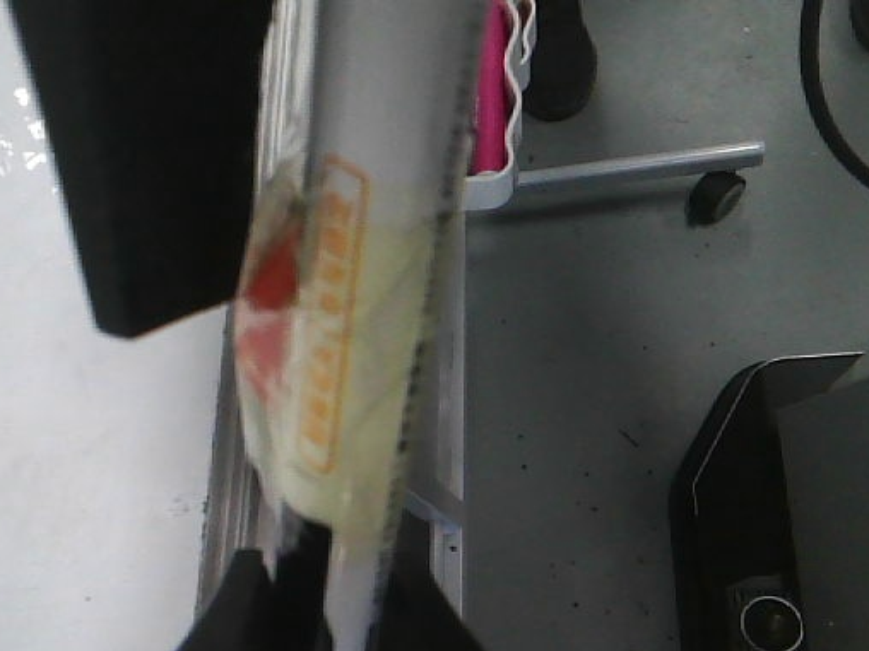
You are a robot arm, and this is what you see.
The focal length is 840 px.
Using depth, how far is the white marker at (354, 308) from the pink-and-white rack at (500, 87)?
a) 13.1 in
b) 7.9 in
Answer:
a) 13.1 in
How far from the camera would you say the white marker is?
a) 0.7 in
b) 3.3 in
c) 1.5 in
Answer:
b) 3.3 in
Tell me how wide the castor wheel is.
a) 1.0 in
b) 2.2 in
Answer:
b) 2.2 in
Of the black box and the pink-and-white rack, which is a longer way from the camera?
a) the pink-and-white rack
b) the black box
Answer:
b) the black box
